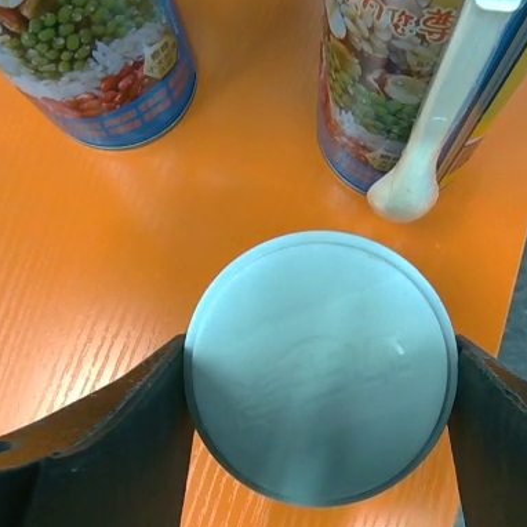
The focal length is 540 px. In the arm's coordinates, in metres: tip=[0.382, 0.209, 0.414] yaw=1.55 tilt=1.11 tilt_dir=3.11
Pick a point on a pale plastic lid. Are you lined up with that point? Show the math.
Pale plastic lid: pixel (322, 353)
Spot straight below the gripper: (323, 353)
Error right in the picture ≈ -0.001 m
Error up in the picture ≈ -0.002 m
Picture right, in the arm's axes = (cos(yaw), sin(yaw)) = (cos(1.55), sin(1.55)) = (0.021, 1.000)
Picture up, in the arm's axes = (-sin(yaw), cos(yaw)) = (-1.000, 0.021)
Move = error right × picture right + error up × picture up = -0.001 × (0.021, 1.000) + (-0.002) × (-1.000, 0.021) = (0.002, -0.001) m
New position = tip + move = (0.382, 0.209) + (0.002, -0.001) = (0.384, 0.208) m
Distance to move = √(0.002² + (-0.001)²) = 0.002 m
Lined up (within 0.02 m)? 0.002 < 0.02, so yes
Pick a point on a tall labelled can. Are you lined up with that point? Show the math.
Tall labelled can: pixel (86, 35)
Spot straight below the gripper: (323, 353)
Error right in the picture ≈ -0.070 m
Error up in the picture ≈ 0.092 m
Picture right, in the arm's axes = (cos(yaw), sin(yaw)) = (cos(1.55), sin(1.55)) = (0.021, 1.000)
Picture up, in the arm's axes = (-sin(yaw), cos(yaw)) = (-1.000, 0.021)
Move = error right × picture right + error up × picture up = -0.070 × (0.021, 1.000) + 0.092 × (-1.000, 0.021) = (-0.093, -0.068) m
New position = tip + move = (0.382, 0.209) + (-0.093, -0.068) = (0.289, 0.141) m
Distance to move = √((-0.093)² + (-0.068)²) = 0.115 m
Lined up (within 0.02 m)? 0.115 ≥ 0.02, so no
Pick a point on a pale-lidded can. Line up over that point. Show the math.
Pale-lidded can: pixel (389, 8)
Spot straight below the gripper: (323, 353)
Error right in the picture ≈ 0.013 m
Error up in the picture ≈ 0.065 m
Picture right, in the arm's axes = (cos(yaw), sin(yaw)) = (cos(1.55), sin(1.55)) = (0.021, 1.000)
Picture up, in the arm's axes = (-sin(yaw), cos(yaw)) = (-1.000, 0.021)
Move = error right × picture right + error up × picture up = 0.013 × (0.021, 1.000) + 0.065 × (-1.000, 0.021) = (-0.065, 0.014) m
New position = tip + move = (0.382, 0.209) + (-0.065, 0.014) = (0.317, 0.223) m
Distance to move = √((-0.065)² + 0.014²) = 0.066 m
Lined up already (within 0.02 m)? 0.066 ≥ 0.02, so no
